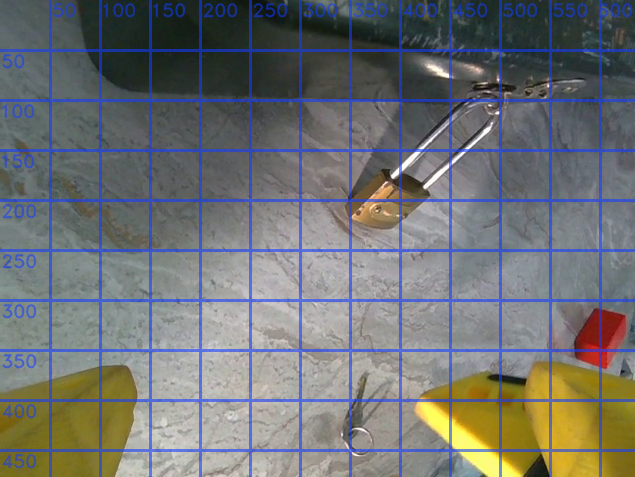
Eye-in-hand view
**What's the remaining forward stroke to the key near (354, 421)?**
7.7 cm

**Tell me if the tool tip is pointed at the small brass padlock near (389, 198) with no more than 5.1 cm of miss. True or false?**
true

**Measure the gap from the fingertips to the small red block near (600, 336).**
44.2 cm

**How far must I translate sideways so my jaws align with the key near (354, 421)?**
1.5 cm to the right

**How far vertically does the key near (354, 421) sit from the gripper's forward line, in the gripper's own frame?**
10.6 cm down

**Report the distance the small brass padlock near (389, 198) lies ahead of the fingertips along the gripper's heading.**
8.8 cm

